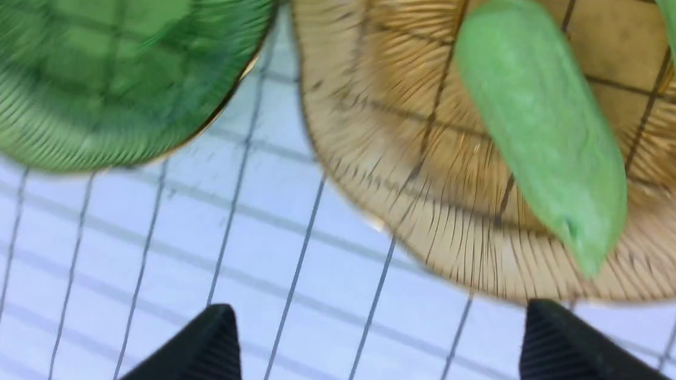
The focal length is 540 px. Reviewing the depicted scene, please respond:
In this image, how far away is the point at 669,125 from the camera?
25.2 centimetres

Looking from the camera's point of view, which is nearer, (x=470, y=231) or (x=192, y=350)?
(x=192, y=350)

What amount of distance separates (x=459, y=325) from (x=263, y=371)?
4.72 inches

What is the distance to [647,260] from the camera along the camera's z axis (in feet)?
0.800

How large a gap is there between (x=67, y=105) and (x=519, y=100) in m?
0.263

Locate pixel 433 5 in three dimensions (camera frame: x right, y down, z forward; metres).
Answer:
(0.048, -0.093, 0.274)

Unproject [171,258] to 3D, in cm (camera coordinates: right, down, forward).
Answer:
(-10.1, 4.2, 33.6)

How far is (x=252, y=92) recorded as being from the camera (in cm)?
31.0

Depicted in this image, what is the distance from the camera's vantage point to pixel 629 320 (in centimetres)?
26.6

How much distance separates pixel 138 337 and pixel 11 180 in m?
0.132

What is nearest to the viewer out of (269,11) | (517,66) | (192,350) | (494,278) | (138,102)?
(192,350)

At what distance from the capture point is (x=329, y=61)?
284mm

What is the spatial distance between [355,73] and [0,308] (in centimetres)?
28.9

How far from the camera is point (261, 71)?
0.307m

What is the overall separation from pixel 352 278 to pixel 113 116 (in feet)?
0.552

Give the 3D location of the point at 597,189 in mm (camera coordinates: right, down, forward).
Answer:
(108, 0, 224)

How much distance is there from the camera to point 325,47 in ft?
0.931

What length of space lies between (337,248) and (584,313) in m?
0.133

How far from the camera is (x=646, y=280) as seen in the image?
0.785ft

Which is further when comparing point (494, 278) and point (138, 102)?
point (138, 102)

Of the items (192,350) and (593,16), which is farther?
(593,16)

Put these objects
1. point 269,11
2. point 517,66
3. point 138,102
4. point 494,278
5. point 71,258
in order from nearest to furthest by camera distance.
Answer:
point 517,66 → point 494,278 → point 269,11 → point 138,102 → point 71,258

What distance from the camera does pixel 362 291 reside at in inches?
11.97
